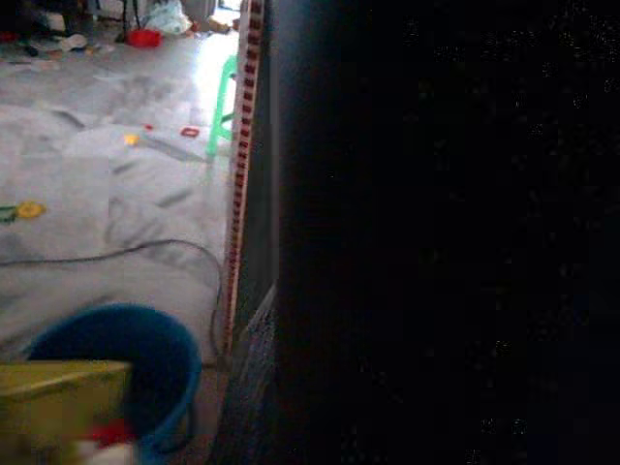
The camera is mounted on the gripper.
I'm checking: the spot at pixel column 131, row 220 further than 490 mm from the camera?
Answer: yep
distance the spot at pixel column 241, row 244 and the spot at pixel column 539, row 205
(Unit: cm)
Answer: I get 67.3 cm.
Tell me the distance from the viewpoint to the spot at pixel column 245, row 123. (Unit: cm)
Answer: Roughly 55.1 cm.
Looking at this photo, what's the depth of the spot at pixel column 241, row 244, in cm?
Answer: I'd estimate 70.5 cm.
